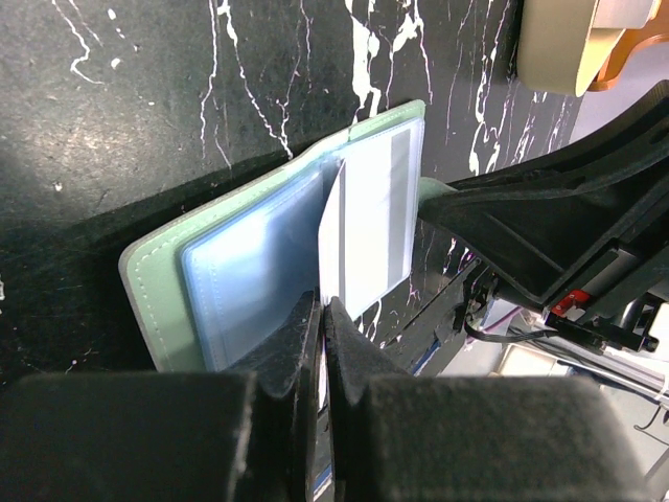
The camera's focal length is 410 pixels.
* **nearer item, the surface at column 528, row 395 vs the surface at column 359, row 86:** the surface at column 528, row 395
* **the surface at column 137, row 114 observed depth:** 95 mm
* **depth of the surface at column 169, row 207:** 111 mm
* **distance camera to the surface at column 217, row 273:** 119 mm
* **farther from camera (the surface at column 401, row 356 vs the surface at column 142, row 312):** the surface at column 401, row 356
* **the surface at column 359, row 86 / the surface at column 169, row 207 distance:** 88 mm
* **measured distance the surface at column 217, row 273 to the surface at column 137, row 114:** 47 mm
